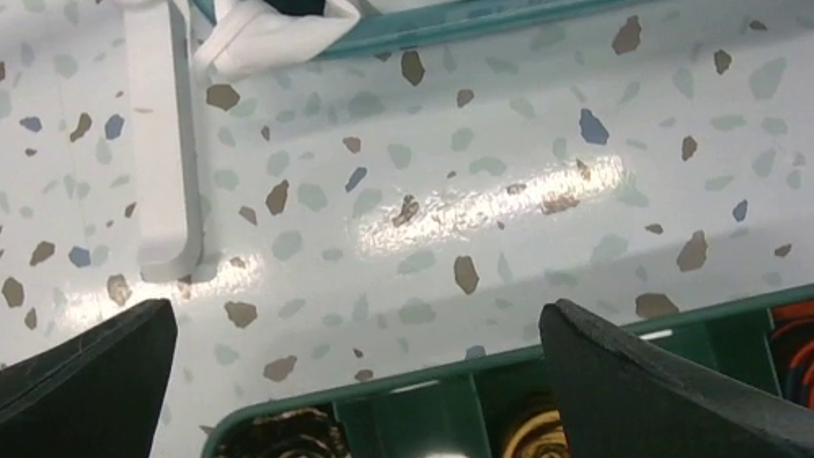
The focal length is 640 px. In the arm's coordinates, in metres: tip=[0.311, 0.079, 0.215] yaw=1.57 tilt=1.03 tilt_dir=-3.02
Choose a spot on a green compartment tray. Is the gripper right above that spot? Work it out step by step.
Green compartment tray: at (429, 431)
Going straight down, the gripper lands at: (431, 322)
Offset right in the picture ≈ -0.002 m
Offset up in the picture ≈ -0.057 m
Picture right, in the arm's axes = (cos(yaw), sin(yaw)) = (cos(1.57), sin(1.57)) = (0.001, 1.000)
Picture up, in the arm's axes = (-sin(yaw), cos(yaw)) = (-1.000, 0.001)
Move = offset right × picture right + offset up × picture up = -0.002 × (0.001, 1.000) + (-0.057) × (-1.000, 0.001) = (0.057, -0.002) m
New position = tip + move = (0.311, 0.079) + (0.057, -0.002) = (0.368, 0.077) m
Distance to move = √(0.057² + (-0.002)²) = 0.057 m
Lined up (within 0.02 m)? 0.057 ≥ 0.02, so no
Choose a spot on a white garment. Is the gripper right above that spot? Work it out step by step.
White garment: at (255, 39)
Going straight down, the gripper lands at: (431, 322)
Offset right in the picture ≈ -0.067 m
Offset up in the picture ≈ 0.122 m
Picture right, in the arm's axes = (cos(yaw), sin(yaw)) = (cos(1.57), sin(1.57)) = (0.001, 1.000)
Picture up, in the arm's axes = (-sin(yaw), cos(yaw)) = (-1.000, 0.001)
Move = offset right × picture right + offset up × picture up = -0.067 × (0.001, 1.000) + 0.122 × (-1.000, 0.001) = (-0.122, -0.067) m
New position = tip + move = (0.311, 0.079) + (-0.122, -0.067) = (0.189, 0.012) m
Distance to move = √((-0.122)² + (-0.067)²) = 0.139 m
Lined up (within 0.02 m)? 0.139 ≥ 0.02, so no
